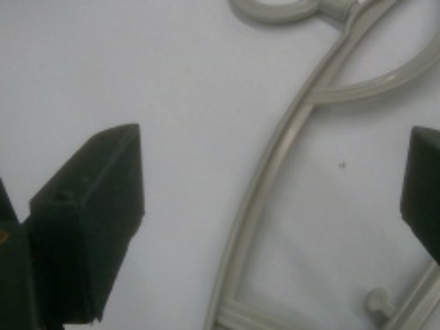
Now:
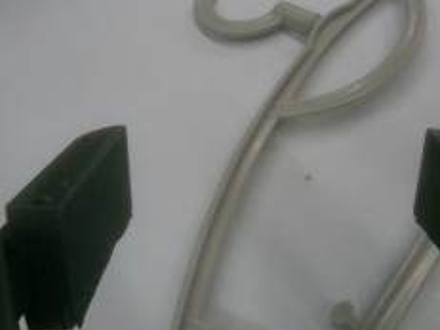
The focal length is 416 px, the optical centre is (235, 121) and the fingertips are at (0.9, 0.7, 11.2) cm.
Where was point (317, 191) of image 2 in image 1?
[351, 180]
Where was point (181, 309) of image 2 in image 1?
[219, 289]
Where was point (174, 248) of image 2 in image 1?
[209, 231]
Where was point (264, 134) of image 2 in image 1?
[300, 120]
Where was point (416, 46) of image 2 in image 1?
out of view
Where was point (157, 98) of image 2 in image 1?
[190, 82]
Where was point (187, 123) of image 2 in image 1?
[221, 107]
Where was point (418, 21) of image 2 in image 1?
out of view
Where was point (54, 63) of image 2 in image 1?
[88, 45]
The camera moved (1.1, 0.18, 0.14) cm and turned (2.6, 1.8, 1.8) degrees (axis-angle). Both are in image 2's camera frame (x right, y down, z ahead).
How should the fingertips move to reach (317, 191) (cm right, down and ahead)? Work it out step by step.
Same point in image 1: (351, 180)
Lens distortion: small
Corrected for the turn = (351, 180) rotated by (-2.6, -1.8, -1.8) degrees = (340, 195)
Disparity in x = 340 - 317 = 23 px
Pixels from centre = 340 - 235 = 105 px
Depth = (focal length × move right - pixels from centre × move ahead) / disparity = (416 × 1.1 - 105 × 0.14) / 23 = (457.6 - 14.7) / 23 = 442.9 / 23 = 19.3 cm
Right of the camera = (x - centre x) × depth / focal length = (317 - 235) × 19.3 / 416 = 3.8 cm
Down from the camera = (y - centre y) × depth / focal length = (191 - 121) × 19.3 / 416 = 3.2 cm
From the fingertips = (right, down, depth) - fingertips = (3.8, 3.2, 19.3) - (0.9, 0.7, 11.2) = (2.9, 2.5, 8.1) cm
Between the fingers? no
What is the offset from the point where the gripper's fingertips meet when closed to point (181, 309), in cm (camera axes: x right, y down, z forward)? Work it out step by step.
Same point in image 1: (219, 289)
Lens distortion: small
Corrected for the turn = (219, 289) rotated by (-2.6, -1.8, -1.8) degrees = (211, 312)
Disparity in x = 211 - 181 = 30 px
Pixels from centre = 211 - 235 = -24 px
Depth = (focal length × move right - pixels from centre × move ahead) / disparity = (416 × 1.1 - (-24) × 0.14) / 30 = (457.6 - (-3.36)) / 30 = 460.96 / 30 = 15.4 cm
Right of the camera = (x - centre x) × depth / focal length = (181 - 235) × 15.4 / 416 = -2.0 cm
Down from the camera = (y - centre y) × depth / focal length = (309 - 121) × 15.4 / 416 = 7.0 cm
From the fingertips = (right, down, depth) - fingertips = (-2.0, 7.0, 15.4) - (0.9, 0.7, 11.2) = (-2.9, 6.3, 4.2) cm
Between the fingers? no
